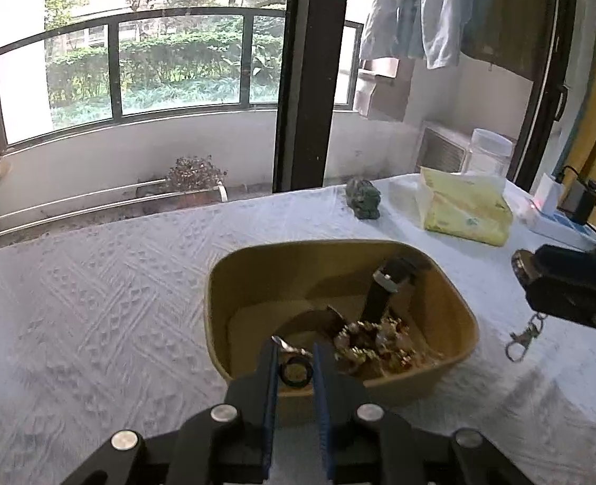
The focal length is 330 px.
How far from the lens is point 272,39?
1.657 metres

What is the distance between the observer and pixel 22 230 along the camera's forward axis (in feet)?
4.603

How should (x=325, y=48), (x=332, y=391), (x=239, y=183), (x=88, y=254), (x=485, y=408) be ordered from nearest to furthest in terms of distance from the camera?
(x=332, y=391), (x=485, y=408), (x=88, y=254), (x=325, y=48), (x=239, y=183)

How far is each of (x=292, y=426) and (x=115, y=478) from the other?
0.144 metres

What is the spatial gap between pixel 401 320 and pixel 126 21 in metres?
1.895

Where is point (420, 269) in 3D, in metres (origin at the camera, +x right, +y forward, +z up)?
(0.095, 0.239, -0.020)

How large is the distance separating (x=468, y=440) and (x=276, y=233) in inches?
11.62

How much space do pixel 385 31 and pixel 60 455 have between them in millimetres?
1672

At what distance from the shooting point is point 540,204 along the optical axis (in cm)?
40.9

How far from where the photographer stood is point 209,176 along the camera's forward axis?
5.369 ft

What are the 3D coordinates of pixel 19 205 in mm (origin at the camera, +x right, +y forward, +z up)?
(-1627, 1379, 257)

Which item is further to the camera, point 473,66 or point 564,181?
point 473,66

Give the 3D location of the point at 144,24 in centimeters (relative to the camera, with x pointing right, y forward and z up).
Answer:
(-80.6, 131.0, 119.0)

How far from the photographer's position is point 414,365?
200mm

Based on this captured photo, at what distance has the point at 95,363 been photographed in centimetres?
18.6

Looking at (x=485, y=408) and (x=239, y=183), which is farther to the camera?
(x=239, y=183)

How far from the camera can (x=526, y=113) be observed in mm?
807

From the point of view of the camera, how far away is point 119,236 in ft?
1.020

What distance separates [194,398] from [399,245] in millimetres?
185

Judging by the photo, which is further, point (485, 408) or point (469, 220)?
point (469, 220)

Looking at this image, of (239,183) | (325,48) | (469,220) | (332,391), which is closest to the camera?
(332,391)

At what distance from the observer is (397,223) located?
383 mm

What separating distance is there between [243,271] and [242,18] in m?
1.848
